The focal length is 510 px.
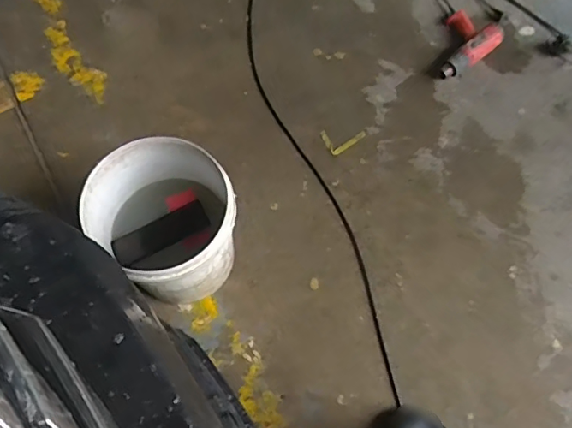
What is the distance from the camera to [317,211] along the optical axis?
4.813 feet

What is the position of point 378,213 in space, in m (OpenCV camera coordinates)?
(0.272, -0.001, 1.502)

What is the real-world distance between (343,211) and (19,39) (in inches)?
48.85

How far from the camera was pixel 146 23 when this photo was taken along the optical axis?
183.2 cm

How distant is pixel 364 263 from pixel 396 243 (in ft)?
0.385

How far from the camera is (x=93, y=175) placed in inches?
43.63

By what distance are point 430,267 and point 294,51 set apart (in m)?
0.852

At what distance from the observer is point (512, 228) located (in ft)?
4.856

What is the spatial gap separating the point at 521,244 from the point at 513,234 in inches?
1.39

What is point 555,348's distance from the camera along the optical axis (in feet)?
4.420

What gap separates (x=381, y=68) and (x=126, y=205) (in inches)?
39.73

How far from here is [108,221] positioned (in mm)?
1191

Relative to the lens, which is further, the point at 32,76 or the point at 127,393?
the point at 32,76

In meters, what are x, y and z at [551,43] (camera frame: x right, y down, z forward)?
(0.947, -0.608, 1.807)

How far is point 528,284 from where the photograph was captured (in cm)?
145.2

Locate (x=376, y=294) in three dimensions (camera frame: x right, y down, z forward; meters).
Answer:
(0.253, 0.224, 1.420)

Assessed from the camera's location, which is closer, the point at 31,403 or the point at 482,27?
the point at 31,403

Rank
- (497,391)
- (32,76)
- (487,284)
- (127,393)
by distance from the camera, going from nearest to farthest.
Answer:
(127,393)
(497,391)
(487,284)
(32,76)

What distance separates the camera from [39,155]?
5.113 feet

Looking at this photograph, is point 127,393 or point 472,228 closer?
point 127,393

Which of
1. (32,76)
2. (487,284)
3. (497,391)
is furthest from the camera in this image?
(32,76)

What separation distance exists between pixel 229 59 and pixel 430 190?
31.78 inches

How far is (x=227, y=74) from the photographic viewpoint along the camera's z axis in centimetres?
172.1
